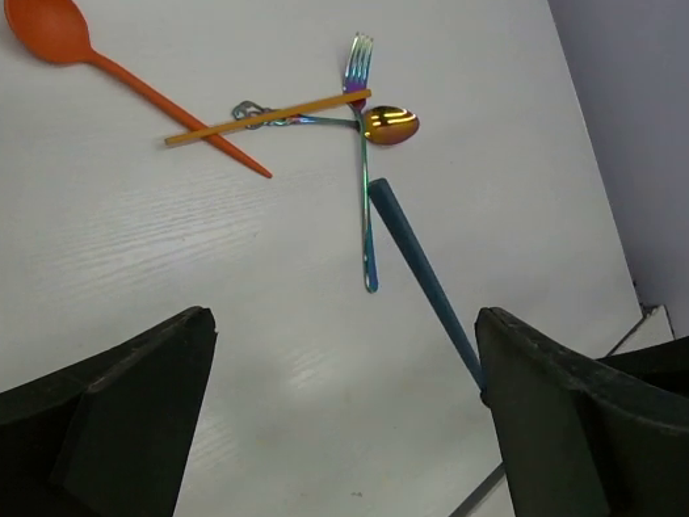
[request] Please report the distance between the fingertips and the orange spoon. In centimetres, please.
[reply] 25.5 cm
